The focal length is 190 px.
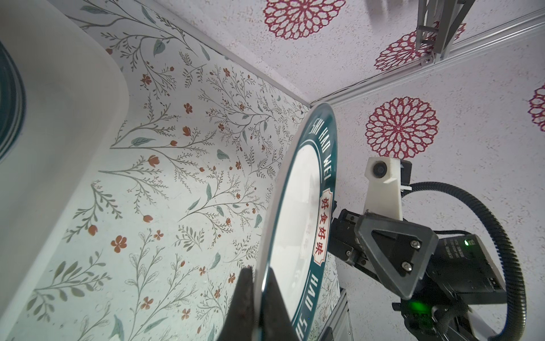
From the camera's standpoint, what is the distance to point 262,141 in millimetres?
481

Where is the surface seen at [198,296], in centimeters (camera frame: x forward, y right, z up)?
(29.0, -8.8, -18.2)

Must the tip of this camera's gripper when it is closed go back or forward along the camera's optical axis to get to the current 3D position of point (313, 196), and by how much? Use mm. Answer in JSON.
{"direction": "forward", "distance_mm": 101}

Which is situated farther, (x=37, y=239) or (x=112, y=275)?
(x=112, y=275)

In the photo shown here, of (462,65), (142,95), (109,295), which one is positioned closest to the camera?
(109,295)

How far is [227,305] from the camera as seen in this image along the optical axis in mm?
328

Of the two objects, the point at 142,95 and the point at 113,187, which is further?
the point at 142,95

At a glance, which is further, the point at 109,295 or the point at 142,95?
the point at 142,95

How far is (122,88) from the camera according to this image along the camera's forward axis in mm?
184

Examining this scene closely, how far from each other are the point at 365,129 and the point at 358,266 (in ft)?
2.137

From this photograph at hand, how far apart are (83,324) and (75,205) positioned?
134 mm

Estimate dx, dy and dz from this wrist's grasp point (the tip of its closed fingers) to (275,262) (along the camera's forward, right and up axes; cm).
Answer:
(5.6, 1.6, -1.8)

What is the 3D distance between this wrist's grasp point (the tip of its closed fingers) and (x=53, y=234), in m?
0.151

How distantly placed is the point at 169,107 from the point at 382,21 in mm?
530

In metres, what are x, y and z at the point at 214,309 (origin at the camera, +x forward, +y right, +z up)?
(0.308, -0.067, -0.213)

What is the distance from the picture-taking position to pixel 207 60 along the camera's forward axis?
0.378m

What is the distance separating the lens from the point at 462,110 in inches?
23.03

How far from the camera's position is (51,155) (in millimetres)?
184

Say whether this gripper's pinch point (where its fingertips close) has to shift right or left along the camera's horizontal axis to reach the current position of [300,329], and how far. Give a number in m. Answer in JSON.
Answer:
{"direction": "right", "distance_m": 0.041}

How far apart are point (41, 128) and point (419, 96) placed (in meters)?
0.918

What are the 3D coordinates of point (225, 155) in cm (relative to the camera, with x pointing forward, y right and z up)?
(37.5, -6.2, 2.4)

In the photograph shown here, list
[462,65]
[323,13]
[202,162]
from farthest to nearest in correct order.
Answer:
[462,65] → [323,13] → [202,162]

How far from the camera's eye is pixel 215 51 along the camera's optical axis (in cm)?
39.9

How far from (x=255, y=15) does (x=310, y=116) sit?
393 millimetres

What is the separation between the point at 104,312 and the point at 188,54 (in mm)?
369

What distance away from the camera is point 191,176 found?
12.26 inches

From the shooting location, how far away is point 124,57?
261mm
